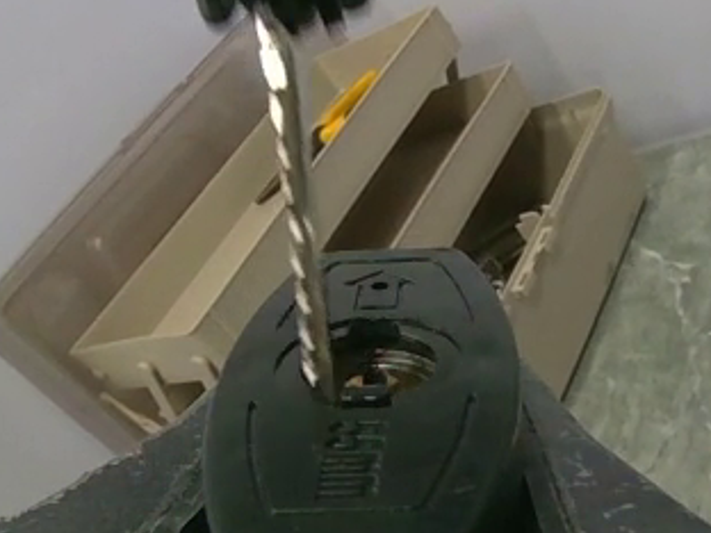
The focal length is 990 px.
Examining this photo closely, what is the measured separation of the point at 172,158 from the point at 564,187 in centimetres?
34.6

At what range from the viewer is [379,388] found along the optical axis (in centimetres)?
9.9

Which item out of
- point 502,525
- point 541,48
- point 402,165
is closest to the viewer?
point 502,525

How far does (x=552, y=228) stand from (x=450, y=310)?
0.65 meters

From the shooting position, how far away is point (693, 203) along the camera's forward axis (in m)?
0.83

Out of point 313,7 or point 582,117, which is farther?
point 582,117

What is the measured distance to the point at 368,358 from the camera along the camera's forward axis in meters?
0.10

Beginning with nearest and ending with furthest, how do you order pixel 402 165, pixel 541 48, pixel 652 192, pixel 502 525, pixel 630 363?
1. pixel 502 525
2. pixel 630 363
3. pixel 402 165
4. pixel 652 192
5. pixel 541 48

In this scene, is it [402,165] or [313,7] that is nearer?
[313,7]

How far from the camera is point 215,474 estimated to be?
89 millimetres

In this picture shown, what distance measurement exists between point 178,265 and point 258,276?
0.559 feet

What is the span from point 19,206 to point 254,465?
78.3 centimetres

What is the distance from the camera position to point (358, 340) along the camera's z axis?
0.11 m

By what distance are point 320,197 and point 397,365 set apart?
24.41 inches

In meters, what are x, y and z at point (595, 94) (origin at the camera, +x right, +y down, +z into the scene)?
(0.213, -0.151, 0.851)

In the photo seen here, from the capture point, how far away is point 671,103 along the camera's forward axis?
0.95 meters

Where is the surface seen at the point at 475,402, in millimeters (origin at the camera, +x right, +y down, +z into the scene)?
(12, 13, 94)

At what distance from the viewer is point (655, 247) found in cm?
81.6

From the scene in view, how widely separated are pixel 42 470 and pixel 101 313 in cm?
13.1

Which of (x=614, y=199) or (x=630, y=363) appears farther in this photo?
(x=614, y=199)

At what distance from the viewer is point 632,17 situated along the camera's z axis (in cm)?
90.6

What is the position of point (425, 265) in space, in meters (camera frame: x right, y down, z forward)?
(0.009, 0.000, 0.119)

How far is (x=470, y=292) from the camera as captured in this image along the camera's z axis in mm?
113
